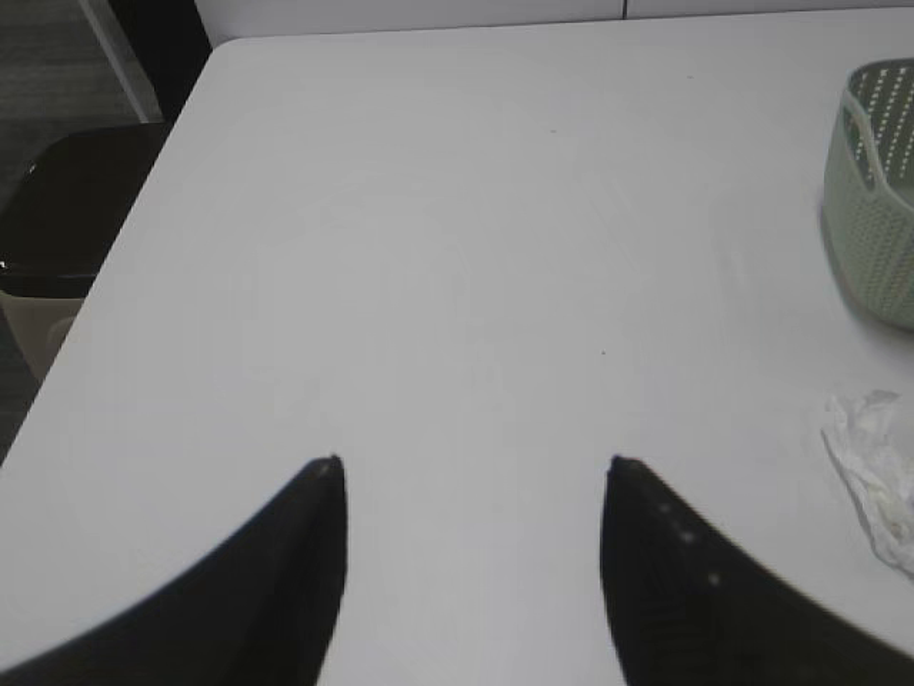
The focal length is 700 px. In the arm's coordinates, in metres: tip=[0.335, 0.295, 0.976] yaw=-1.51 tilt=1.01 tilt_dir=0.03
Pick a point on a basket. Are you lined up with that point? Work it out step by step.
Basket: pixel (867, 207)
Going straight down, the gripper lands: below the picture
Offset right in the picture ≈ 0.214 m
Offset up in the picture ≈ 0.225 m
Picture right, in the arm's axes = (cos(yaw), sin(yaw)) = (cos(-1.51), sin(-1.51)) = (0.061, -0.998)
Picture up, in the arm's axes = (-sin(yaw), cos(yaw)) = (0.998, 0.061)
Move = offset right × picture right + offset up × picture up = 0.214 × (0.061, -0.998) + 0.225 × (0.998, 0.061) = (0.238, -0.200) m
New position = tip + move = (0.335, 0.295) + (0.238, -0.200) = (0.573, 0.095) m
Length of the move = √(0.238² + (-0.200)²) = 0.311 m
Lined up (within 0.02 m)? 0.311 ≥ 0.02, so no
